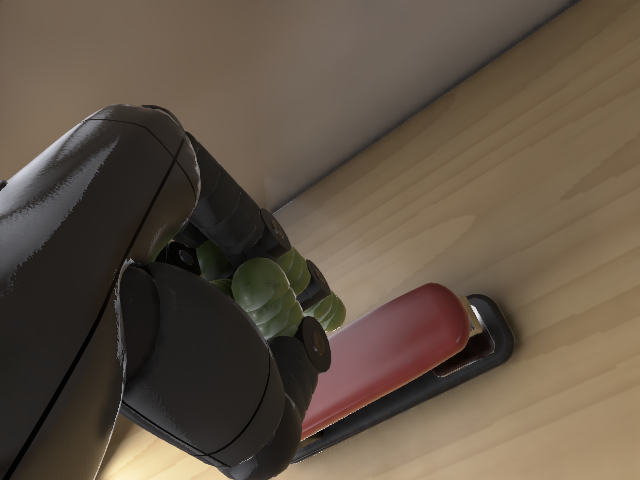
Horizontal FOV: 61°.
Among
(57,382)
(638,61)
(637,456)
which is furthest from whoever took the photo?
(638,61)

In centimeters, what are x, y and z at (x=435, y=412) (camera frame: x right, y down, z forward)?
(5.8, 8.7, 27.8)

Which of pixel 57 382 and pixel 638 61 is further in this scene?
pixel 638 61

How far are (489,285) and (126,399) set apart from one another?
22.1 centimetres

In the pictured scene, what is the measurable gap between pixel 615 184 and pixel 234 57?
0.194 metres

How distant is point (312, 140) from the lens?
0.334 metres

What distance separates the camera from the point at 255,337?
0.111 metres

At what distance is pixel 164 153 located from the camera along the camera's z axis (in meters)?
0.122

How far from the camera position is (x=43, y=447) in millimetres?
70

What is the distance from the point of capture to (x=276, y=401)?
11.7 centimetres

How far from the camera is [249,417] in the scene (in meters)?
0.110

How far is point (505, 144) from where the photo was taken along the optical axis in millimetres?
301

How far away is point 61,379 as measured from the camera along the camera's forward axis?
2.94 inches

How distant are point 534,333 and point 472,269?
0.149 feet

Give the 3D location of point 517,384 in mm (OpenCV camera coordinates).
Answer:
(94, 69, 261)

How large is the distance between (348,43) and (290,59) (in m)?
0.031

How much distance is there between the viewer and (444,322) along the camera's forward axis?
0.229 m

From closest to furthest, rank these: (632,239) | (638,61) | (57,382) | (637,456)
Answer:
(57,382), (637,456), (632,239), (638,61)

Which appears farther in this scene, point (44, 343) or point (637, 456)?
point (637, 456)

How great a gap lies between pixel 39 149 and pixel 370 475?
238mm

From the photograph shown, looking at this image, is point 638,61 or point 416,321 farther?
point 638,61

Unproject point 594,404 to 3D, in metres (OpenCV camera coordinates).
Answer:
(0.121, 0.072, 0.241)

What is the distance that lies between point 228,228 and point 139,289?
5.9 cm
